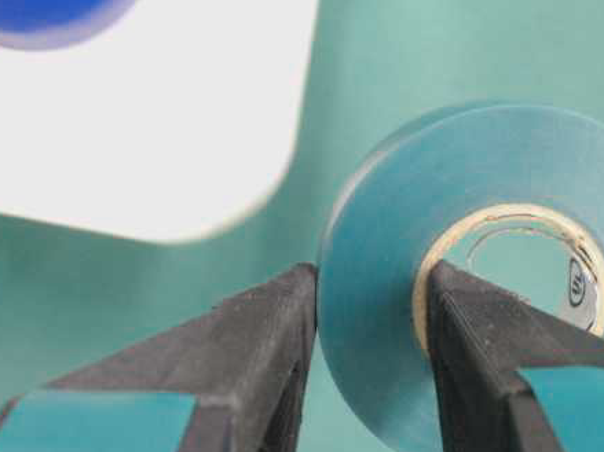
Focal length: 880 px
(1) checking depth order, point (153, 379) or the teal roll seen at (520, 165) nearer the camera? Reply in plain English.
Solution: Of point (153, 379) and the teal roll seen at (520, 165), the camera is closer to point (153, 379).
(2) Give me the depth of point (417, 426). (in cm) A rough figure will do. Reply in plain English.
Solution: Point (417, 426) has a depth from the camera of 15 centimetres.
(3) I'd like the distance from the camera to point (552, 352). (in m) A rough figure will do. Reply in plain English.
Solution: From the lens, point (552, 352) is about 0.10 metres away.
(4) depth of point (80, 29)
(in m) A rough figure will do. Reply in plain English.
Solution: The z-distance from the camera to point (80, 29) is 0.25 metres.
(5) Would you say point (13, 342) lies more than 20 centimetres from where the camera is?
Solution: yes
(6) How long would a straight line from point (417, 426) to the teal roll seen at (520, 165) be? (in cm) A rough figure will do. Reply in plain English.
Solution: Measured in 3D, the distance from point (417, 426) to the teal roll seen at (520, 165) is 5 centimetres.
